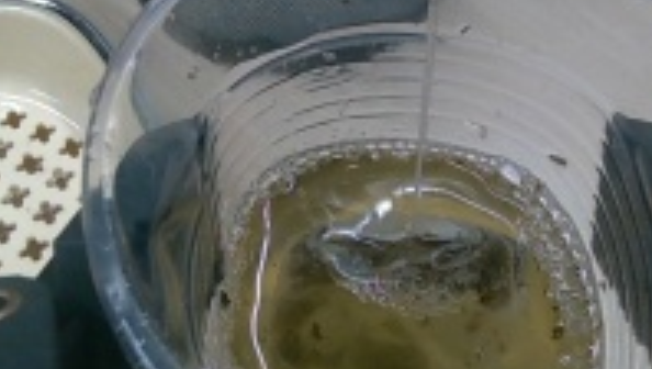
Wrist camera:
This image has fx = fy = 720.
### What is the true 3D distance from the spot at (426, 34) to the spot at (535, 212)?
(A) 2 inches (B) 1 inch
A

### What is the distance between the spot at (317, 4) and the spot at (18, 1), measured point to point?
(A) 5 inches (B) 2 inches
A

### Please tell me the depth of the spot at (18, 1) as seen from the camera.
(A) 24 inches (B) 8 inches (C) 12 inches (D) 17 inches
B

